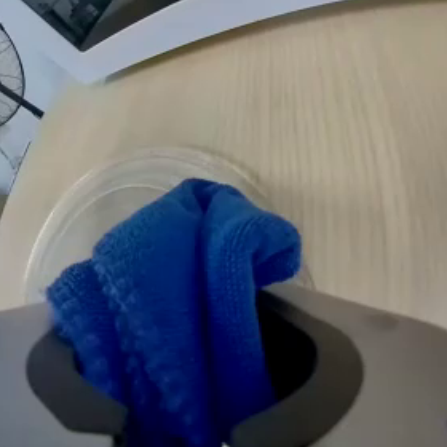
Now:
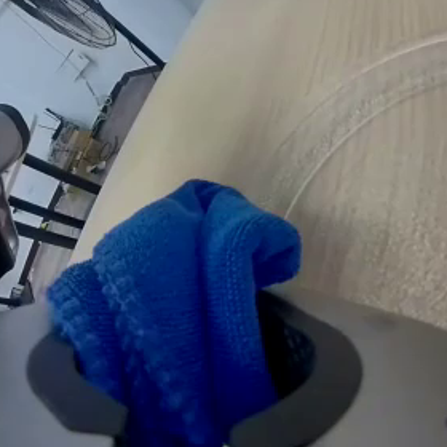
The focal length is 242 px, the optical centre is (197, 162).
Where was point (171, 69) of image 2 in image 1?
[22, 173]
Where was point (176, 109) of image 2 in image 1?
[19, 209]
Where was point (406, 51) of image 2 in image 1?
[102, 174]
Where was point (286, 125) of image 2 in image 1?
[52, 226]
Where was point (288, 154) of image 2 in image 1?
[50, 244]
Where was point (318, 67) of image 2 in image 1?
[70, 186]
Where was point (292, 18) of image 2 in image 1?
[73, 141]
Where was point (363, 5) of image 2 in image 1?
[101, 133]
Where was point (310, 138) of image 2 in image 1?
[58, 234]
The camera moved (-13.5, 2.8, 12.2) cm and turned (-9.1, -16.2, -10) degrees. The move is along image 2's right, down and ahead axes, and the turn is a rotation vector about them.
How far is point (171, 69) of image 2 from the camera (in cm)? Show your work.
Same point in image 1: (22, 173)
Lens distortion: too large to triangulate
Depth ≈ 26.5 cm
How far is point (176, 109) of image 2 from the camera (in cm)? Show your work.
Same point in image 1: (19, 209)
Lens distortion: too large to triangulate
Depth ≈ 22.1 cm
